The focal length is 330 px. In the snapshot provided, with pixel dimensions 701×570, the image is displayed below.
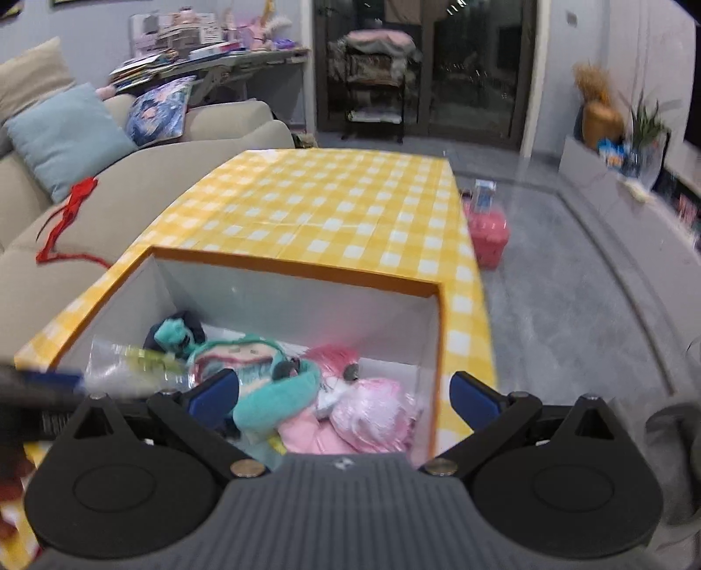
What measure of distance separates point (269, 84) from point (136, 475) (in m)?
2.606

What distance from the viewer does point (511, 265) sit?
1081mm

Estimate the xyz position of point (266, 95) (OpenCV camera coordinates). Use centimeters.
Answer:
(-60.4, -150.7, 209.1)

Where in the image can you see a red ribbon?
(65, 219)

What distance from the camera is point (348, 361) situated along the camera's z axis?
281 mm

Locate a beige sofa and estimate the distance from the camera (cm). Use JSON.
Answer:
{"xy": [131, 184], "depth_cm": 71.3}

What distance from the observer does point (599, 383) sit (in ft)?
2.276

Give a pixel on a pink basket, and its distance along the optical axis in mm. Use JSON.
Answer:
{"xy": [489, 235], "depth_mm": 971}

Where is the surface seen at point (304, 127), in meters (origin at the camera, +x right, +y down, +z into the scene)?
(-0.319, -1.272, 2.250)

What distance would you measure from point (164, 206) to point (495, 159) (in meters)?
2.093

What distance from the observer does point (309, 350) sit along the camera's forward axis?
32.0 centimetres

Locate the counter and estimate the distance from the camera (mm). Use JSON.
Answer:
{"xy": [332, 211], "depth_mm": 549}

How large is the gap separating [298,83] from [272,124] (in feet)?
4.030

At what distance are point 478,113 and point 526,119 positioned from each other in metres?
0.388

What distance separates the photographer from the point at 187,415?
8.0cm

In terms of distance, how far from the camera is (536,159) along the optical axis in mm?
2048

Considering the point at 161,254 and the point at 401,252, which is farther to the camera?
the point at 401,252

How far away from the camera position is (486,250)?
3.307 feet

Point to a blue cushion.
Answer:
(65, 136)

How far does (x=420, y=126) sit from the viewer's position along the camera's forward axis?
2.202 meters

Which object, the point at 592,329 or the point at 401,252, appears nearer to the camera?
the point at 401,252

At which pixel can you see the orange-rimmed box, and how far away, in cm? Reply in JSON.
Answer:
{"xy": [297, 268], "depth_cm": 26.4}
